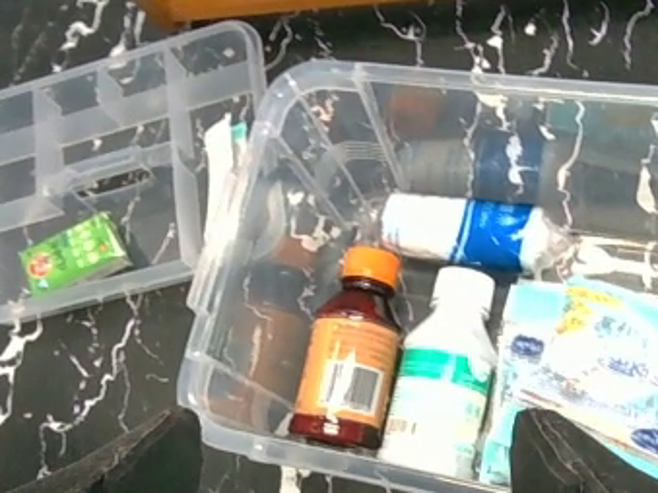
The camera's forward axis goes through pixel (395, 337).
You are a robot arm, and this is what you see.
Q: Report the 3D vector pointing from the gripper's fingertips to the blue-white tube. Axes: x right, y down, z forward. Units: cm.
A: (4.5, -7.0, 23.2)
